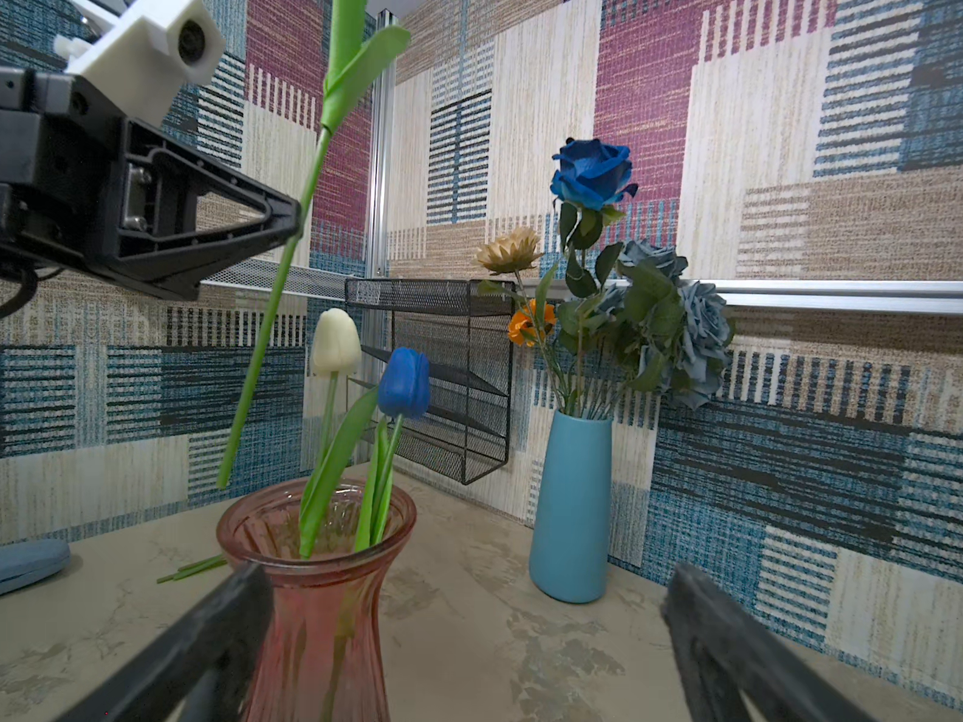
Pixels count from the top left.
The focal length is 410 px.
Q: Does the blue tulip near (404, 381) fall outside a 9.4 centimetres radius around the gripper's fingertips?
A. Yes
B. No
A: A
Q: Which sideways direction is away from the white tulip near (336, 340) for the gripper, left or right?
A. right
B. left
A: A
